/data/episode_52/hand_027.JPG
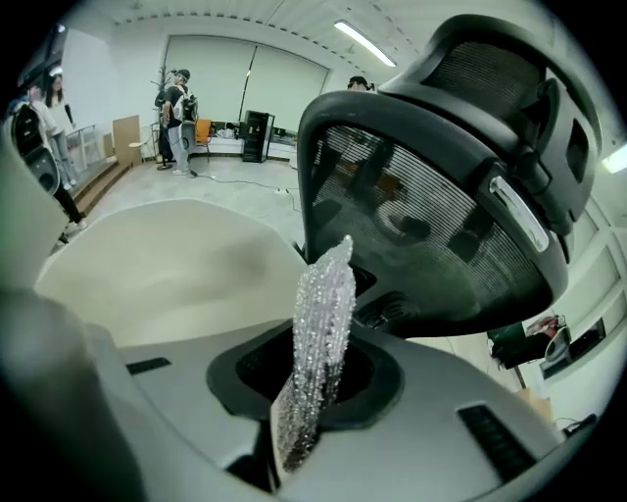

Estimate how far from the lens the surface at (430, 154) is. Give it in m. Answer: 0.10 m.
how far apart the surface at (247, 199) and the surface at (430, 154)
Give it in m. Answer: 2.05 m.
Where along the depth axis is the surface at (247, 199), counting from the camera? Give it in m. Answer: 1.82 m.
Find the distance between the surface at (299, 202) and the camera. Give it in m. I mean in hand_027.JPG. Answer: 2.16 m.
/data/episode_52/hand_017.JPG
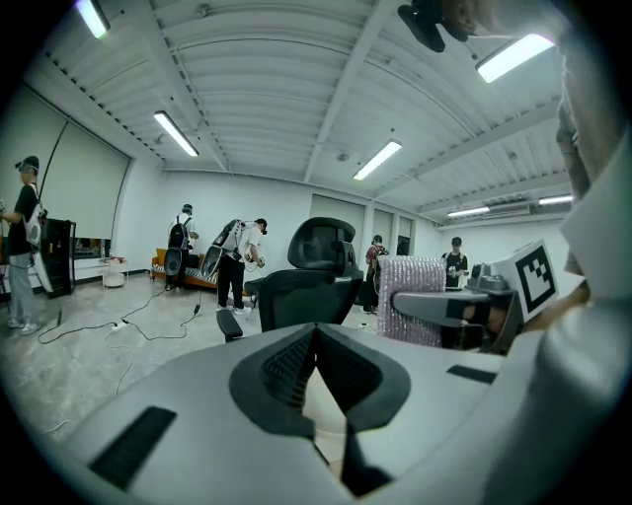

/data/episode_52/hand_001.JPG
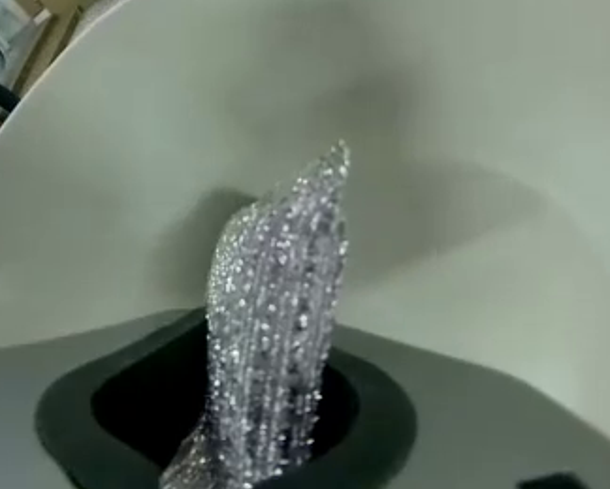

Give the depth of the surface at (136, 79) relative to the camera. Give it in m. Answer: 0.08 m.
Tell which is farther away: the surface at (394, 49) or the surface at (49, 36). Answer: The surface at (49, 36).
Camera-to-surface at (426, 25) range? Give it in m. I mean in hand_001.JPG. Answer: 0.09 m.
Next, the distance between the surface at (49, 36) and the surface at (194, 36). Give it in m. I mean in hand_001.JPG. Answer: 3.69 m.
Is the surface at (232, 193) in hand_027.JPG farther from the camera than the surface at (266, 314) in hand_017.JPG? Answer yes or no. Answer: Yes.
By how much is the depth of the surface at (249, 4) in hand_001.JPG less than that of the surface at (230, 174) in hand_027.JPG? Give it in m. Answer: 2.13 m.
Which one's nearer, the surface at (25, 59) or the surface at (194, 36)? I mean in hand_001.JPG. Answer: The surface at (194, 36).
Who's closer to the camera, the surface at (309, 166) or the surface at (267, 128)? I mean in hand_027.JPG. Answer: The surface at (309, 166).
